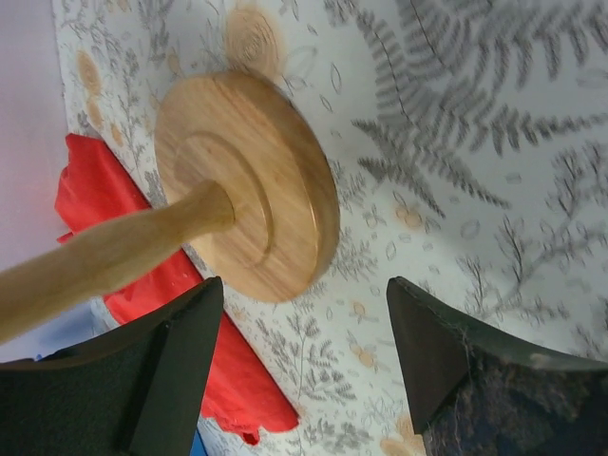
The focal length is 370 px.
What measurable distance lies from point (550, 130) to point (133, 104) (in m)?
0.30

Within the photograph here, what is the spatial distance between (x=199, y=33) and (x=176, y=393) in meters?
0.20

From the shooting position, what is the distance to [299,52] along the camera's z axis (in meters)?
0.18

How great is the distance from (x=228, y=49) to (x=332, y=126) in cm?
7.9

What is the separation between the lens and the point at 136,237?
7.20 inches

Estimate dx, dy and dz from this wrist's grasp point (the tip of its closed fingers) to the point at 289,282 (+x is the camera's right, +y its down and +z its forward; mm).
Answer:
(-10, 13, 82)

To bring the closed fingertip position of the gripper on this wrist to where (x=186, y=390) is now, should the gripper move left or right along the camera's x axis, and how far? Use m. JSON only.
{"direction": "left", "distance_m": 0.033}

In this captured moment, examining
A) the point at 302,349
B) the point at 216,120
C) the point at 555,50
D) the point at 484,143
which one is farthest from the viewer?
the point at 302,349

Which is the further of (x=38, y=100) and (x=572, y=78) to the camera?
(x=38, y=100)

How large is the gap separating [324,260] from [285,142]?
0.240 feet

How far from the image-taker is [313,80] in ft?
0.59

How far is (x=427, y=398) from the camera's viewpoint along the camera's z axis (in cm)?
9.9

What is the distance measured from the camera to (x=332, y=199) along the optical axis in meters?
0.20

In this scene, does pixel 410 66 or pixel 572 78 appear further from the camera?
pixel 410 66

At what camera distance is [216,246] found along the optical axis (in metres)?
0.26

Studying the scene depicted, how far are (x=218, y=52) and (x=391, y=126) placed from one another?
11.7 cm

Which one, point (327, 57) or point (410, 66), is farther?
point (327, 57)

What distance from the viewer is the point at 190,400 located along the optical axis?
10.7 cm

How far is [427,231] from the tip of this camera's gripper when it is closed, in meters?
0.07

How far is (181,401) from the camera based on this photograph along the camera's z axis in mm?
99

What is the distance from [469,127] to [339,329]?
0.16m

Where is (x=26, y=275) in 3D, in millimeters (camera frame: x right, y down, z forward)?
(-119, 18, 156)

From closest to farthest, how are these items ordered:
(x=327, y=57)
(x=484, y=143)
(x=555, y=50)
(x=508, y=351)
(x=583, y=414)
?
(x=583, y=414)
(x=508, y=351)
(x=555, y=50)
(x=484, y=143)
(x=327, y=57)

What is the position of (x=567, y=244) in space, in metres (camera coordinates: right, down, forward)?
(0.098, 0.005, 0.139)

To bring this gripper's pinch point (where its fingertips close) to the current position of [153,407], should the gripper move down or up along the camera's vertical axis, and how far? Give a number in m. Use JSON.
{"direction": "down", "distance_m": 0.020}

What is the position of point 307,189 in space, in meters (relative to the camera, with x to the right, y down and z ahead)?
(0.000, -0.021, 0.187)

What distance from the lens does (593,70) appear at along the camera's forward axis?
0.11 m
